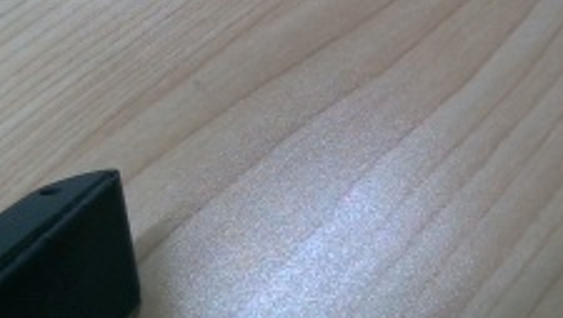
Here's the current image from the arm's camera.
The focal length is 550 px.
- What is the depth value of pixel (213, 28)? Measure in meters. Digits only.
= 0.125
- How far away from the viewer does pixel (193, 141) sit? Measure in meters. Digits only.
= 0.112
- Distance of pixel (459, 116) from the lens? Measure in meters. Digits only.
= 0.108
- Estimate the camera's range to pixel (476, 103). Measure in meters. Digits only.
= 0.109
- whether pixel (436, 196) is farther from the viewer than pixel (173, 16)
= No
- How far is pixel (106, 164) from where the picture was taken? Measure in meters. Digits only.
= 0.112
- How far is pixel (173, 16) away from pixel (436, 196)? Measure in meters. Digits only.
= 0.070
